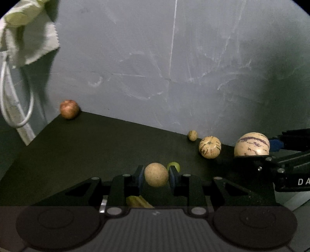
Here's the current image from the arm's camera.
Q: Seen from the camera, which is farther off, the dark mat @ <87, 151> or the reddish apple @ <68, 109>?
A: The reddish apple
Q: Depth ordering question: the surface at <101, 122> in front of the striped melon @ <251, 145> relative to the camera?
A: No
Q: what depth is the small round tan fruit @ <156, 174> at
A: 13.9 cm
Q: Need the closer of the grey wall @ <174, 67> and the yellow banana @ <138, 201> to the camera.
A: The yellow banana
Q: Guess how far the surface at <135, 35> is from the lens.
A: 25.3 cm
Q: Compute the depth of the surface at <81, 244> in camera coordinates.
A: 3.4 cm
